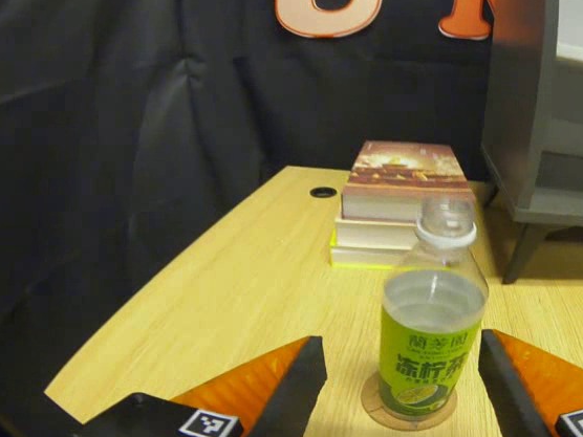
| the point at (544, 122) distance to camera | 25.9cm |
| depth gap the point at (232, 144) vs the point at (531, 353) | 89.7cm |
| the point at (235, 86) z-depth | 92.1cm |
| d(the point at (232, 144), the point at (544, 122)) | 87.2cm |
